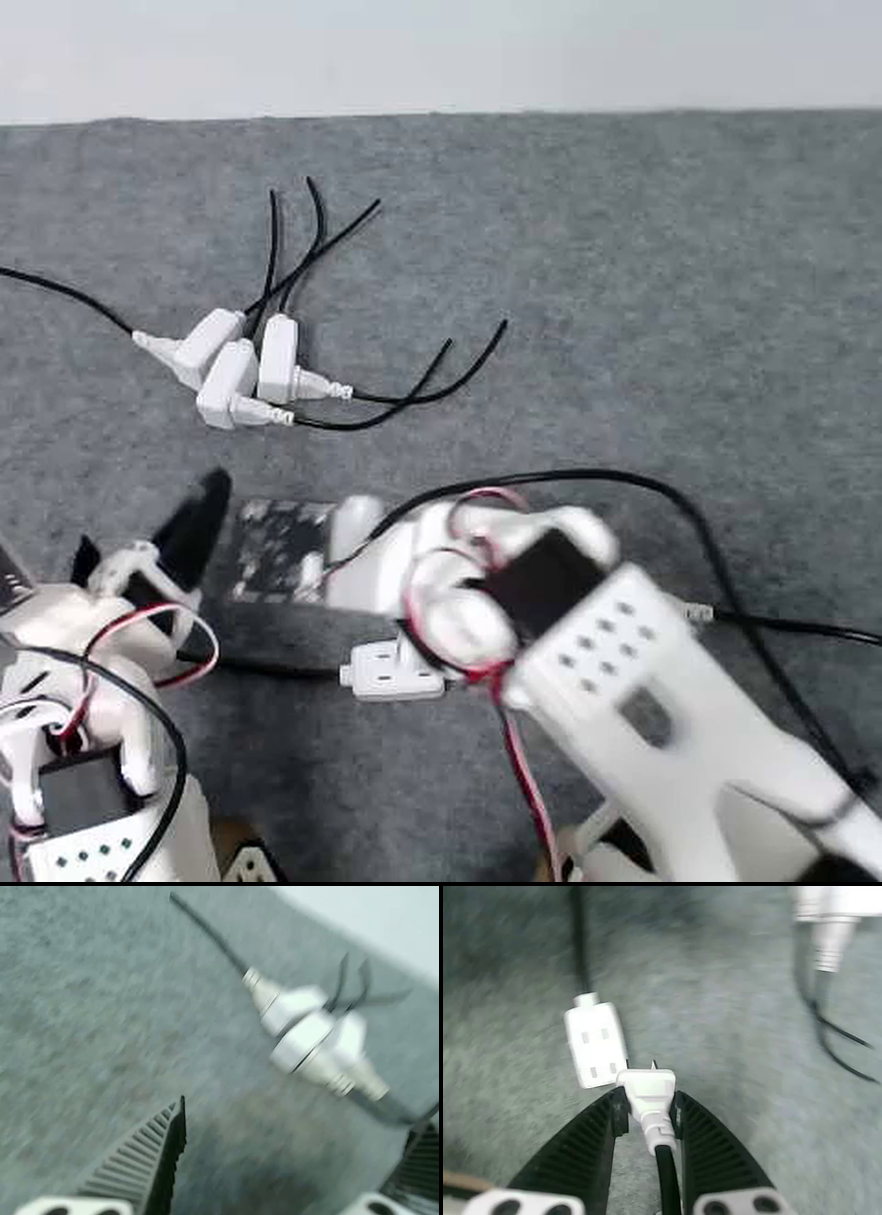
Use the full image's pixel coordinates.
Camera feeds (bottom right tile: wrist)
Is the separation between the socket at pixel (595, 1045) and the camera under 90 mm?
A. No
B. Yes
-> A
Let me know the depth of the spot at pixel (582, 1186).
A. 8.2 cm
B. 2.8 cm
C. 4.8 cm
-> A
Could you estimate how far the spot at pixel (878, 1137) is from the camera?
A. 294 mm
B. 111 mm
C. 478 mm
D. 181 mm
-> A
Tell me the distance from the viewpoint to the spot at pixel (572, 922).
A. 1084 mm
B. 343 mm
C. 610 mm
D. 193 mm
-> D
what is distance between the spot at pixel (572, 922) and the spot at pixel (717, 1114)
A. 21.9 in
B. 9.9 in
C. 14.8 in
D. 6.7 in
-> D
